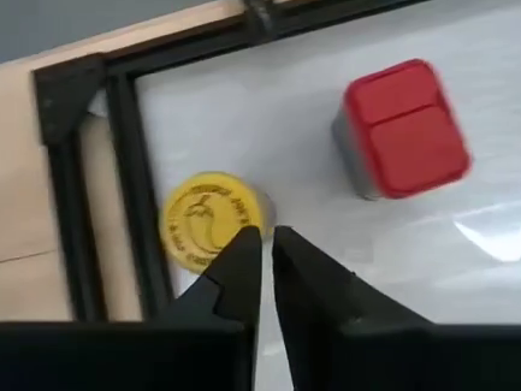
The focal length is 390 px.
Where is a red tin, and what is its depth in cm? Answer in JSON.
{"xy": [403, 130], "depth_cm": 19.5}
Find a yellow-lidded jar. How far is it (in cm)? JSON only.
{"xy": [206, 219], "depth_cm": 18.3}
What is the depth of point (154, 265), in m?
0.289
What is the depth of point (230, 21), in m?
0.283
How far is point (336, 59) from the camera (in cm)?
28.7
